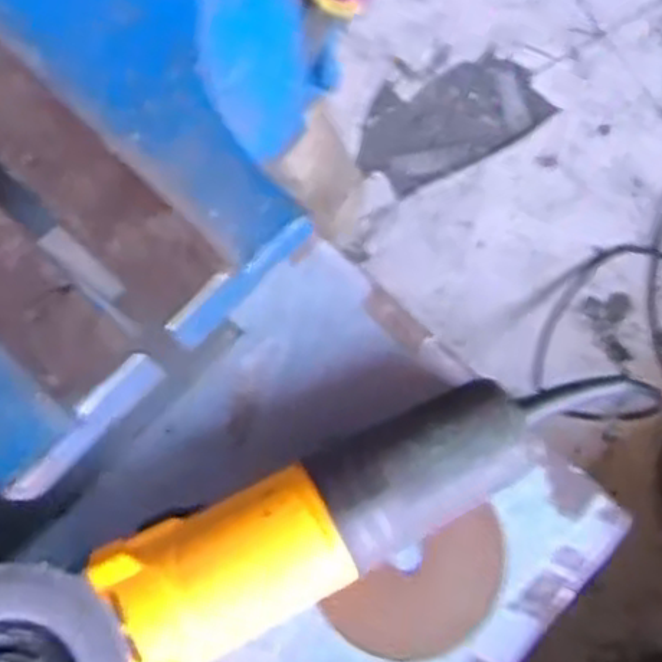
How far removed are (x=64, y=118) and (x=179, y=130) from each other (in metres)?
0.031

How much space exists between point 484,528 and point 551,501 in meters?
0.037

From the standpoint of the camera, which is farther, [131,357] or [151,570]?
[151,570]

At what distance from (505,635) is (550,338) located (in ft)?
1.842

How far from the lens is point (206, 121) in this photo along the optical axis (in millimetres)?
278

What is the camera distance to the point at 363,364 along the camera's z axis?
1.685 ft

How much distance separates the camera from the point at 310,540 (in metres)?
0.438

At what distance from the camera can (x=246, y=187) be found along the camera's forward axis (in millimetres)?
274

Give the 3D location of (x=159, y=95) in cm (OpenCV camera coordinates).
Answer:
(-4.9, -6.8, 27.9)

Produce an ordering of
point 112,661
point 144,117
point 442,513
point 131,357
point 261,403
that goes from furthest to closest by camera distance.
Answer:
point 261,403, point 442,513, point 112,661, point 144,117, point 131,357

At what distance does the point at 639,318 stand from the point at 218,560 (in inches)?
28.67

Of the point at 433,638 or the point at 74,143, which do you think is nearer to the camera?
the point at 74,143

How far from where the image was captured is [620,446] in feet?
3.326

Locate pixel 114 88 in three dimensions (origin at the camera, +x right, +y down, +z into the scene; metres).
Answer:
(-0.061, -0.069, 0.277)

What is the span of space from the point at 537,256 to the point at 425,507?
0.649 metres

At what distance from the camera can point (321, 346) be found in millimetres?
517

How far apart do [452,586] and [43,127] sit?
1.079 ft

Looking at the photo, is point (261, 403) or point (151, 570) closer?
point (151, 570)

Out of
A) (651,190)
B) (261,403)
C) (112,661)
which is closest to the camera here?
(112,661)

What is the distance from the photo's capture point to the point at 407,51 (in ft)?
3.612

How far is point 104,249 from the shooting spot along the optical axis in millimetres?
254

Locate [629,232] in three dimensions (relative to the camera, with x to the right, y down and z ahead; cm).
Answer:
(33.2, -11.0, 106.1)

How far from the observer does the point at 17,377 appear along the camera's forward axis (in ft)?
0.867
